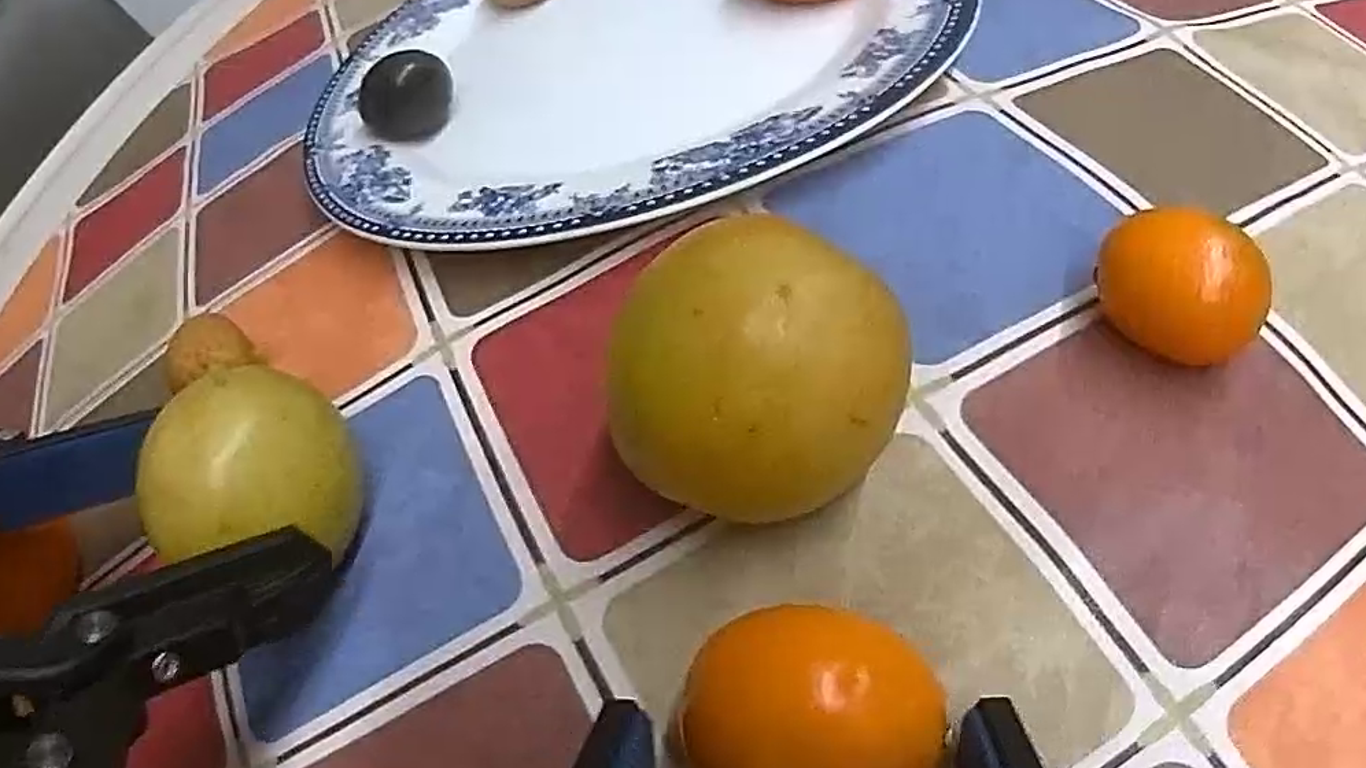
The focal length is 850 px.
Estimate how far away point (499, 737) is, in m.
0.136
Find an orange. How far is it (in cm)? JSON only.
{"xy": [811, 715], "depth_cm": 10.7}
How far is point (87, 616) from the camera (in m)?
0.087
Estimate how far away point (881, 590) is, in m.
0.143
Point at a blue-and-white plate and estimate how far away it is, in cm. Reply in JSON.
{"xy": [652, 89], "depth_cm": 22.0}
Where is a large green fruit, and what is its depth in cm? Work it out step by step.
Position in the image: (759, 350)
Edge pixels: (689, 505), (822, 239)
Size in pixels = √((822 - 689)² + (505 - 239)²) = 297 px
Actual size ≈ 4.5 cm
Distance from the camera = focal length · actual size / size in pixels = 850 · 4.5 / 297 = 12.9 cm
